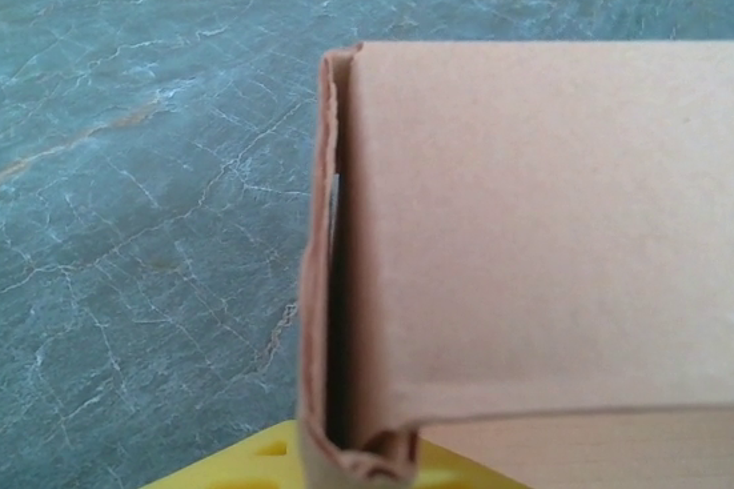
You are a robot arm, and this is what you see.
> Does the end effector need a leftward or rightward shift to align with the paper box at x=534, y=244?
Measured against the claw, the paper box at x=534, y=244 lies right.
